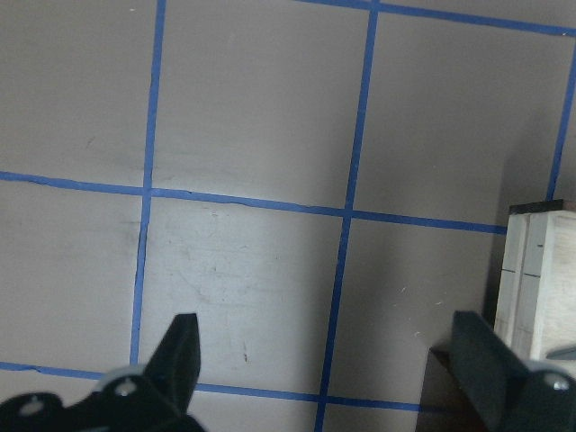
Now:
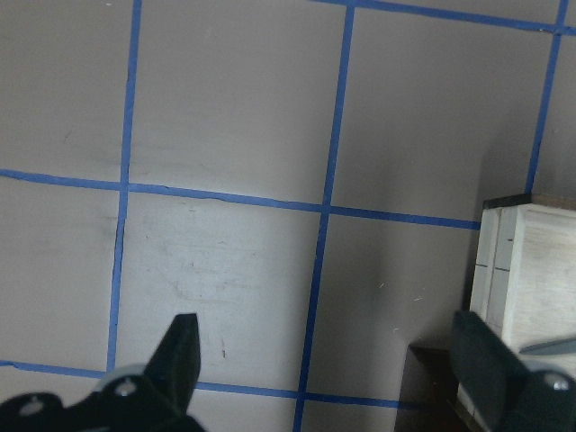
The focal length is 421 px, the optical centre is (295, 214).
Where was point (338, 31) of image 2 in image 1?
[361, 35]
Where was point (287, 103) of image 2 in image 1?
[310, 107]
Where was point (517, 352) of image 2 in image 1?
[544, 357]
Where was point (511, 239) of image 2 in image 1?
[541, 245]
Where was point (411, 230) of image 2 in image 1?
[433, 235]
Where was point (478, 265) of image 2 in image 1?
[505, 270]
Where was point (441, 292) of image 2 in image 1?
[462, 295]
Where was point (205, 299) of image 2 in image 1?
[228, 303]
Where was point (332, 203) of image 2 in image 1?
[354, 208]
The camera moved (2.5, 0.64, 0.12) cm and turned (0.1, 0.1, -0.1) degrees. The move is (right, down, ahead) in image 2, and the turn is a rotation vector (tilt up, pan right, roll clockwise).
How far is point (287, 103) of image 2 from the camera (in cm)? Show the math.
In image 1: (310, 107)
Lens distortion: small
Corrected for the turn = (310, 107) rotated by (-0.1, -0.1, 0.1) degrees = (309, 108)
Disparity in x = 309 − 287 = 22 px
Pixels from centre = 309 − 295 = 14 px
Depth = (focal length × move right − pixels from centre × move ahead) ÷ disparity = (421 × 2.5 − 14 × 0.12) ÷ 22 = (1052.5 − 1.68) ÷ 22 = 1050.82 ÷ 22 = 47.8 cm
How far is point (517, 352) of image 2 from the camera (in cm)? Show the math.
In image 1: (544, 357)
Lens distortion: small
Corrected for the turn = (544, 357) rotated by (-0.1, -0.1, 0.1) degrees = (543, 358)
Disparity in x = 543 − 517 = 26 px
Pixels from centre = 543 − 295 = 248 px
Depth = (focal length × move right − pixels from centre × move ahead) ÷ disparity = (421 × 2.5 − 248 × 0.12) ÷ 26 = (1052.5 − 29.76) ÷ 26 = 1022.74 ÷ 26 = 39.3 cm
